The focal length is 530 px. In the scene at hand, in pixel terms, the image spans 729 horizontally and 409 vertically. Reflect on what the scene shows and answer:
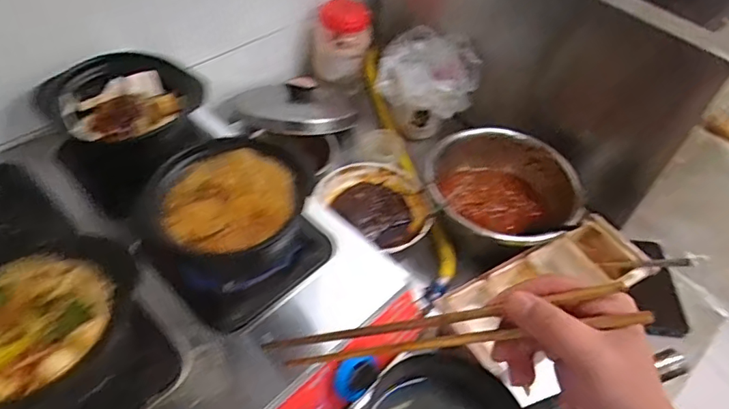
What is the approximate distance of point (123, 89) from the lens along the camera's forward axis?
0.699 m

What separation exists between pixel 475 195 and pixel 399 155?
0.154 meters

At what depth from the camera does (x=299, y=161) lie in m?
0.798

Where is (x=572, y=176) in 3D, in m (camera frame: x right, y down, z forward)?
(0.320, -0.043, 0.811)

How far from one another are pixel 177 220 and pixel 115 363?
0.161 metres

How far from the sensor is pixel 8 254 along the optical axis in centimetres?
63.1

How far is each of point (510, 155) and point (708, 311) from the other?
1.220 ft

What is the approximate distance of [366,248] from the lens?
65.2 centimetres

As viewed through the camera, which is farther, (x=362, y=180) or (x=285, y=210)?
(x=362, y=180)

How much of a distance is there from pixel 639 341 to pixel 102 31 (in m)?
0.859

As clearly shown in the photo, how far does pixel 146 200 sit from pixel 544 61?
743mm

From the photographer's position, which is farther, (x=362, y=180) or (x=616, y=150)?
(x=616, y=150)

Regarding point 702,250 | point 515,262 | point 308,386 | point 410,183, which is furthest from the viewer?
point 702,250

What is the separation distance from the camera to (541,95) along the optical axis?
3.364 ft

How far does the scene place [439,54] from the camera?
0.900 m

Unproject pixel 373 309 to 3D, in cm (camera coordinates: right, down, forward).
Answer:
(1.1, 12.7, 63.6)

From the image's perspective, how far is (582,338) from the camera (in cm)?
32.3

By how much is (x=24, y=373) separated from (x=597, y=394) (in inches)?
17.60

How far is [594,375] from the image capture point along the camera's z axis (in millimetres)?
326

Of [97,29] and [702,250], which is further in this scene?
[702,250]

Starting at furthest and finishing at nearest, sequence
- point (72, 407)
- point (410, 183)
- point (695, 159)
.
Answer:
point (695, 159) > point (410, 183) > point (72, 407)

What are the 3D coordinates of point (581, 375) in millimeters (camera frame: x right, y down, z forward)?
(137, 108, 331)

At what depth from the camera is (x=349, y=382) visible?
575 mm
